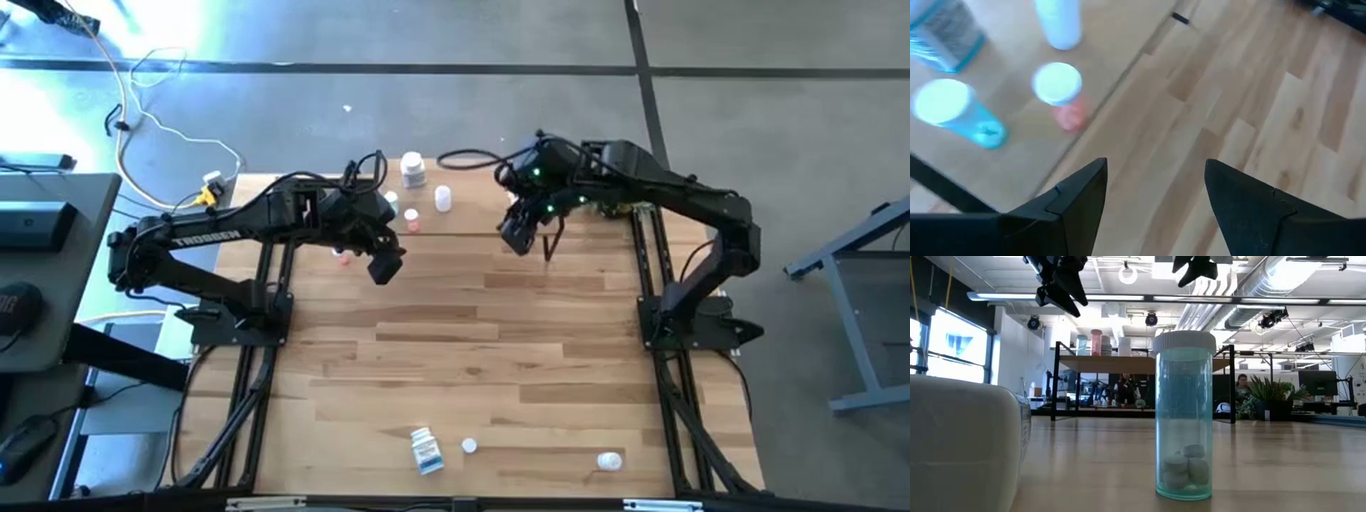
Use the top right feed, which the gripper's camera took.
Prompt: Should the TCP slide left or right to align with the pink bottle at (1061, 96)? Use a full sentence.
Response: In this image, the pink bottle at (1061, 96) sits on the gripper's left.

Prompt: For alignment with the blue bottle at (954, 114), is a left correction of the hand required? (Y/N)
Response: Y

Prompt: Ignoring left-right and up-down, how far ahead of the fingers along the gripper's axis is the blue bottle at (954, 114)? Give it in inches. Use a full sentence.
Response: To be level with the blue bottle at (954, 114), the gripper must still advance 0.8 inches.

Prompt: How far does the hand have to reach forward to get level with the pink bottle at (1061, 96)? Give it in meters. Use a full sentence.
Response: The forward offset of the pink bottle at (1061, 96) from the gripper's fingertips along the tool axis is 0.036 meters.

